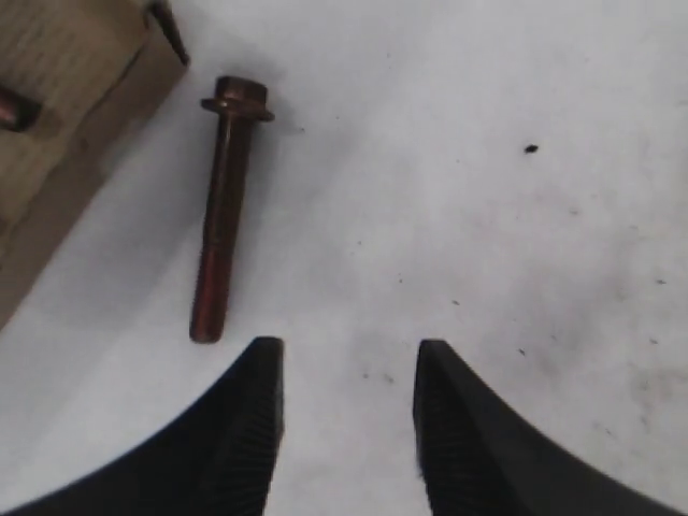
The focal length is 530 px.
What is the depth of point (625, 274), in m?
0.183
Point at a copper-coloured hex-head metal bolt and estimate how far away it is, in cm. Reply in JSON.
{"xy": [240, 99], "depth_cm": 15.9}
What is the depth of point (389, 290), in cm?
17.5
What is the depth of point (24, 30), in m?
0.169
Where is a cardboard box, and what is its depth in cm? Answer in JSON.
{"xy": [101, 61], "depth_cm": 17.0}
